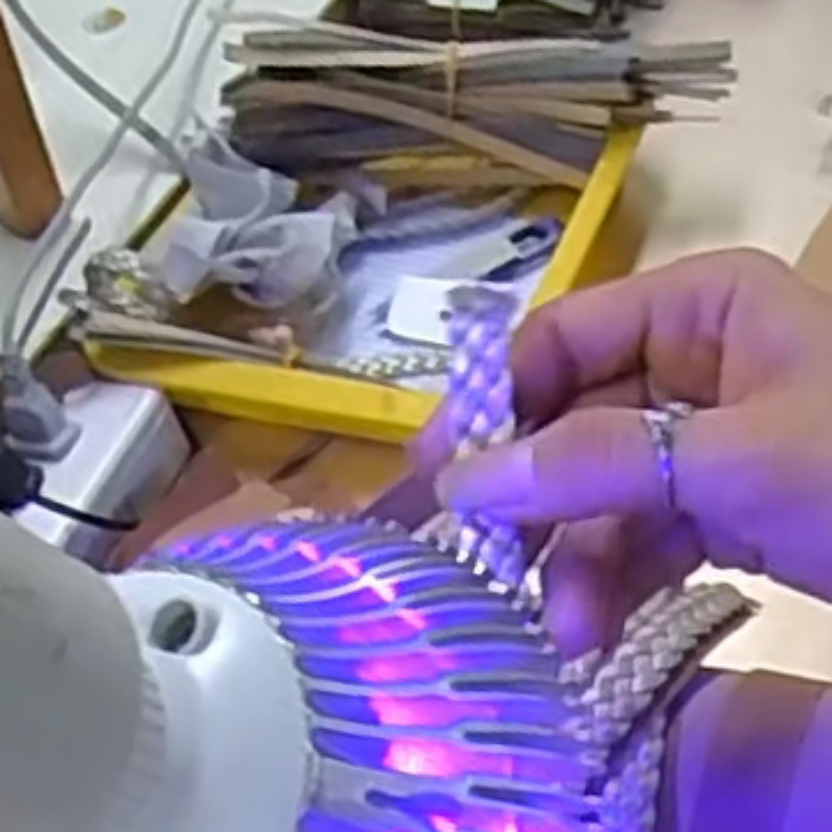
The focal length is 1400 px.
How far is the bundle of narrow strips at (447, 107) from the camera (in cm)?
66.1
